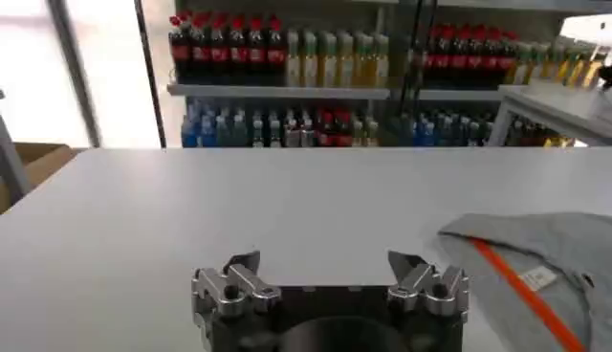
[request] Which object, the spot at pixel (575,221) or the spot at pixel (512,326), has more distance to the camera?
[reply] The spot at pixel (575,221)
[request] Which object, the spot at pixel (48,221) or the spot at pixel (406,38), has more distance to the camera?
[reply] The spot at pixel (406,38)
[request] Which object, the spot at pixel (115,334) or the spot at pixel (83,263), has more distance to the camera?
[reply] The spot at pixel (83,263)
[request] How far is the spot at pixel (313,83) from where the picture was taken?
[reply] Around 50 in
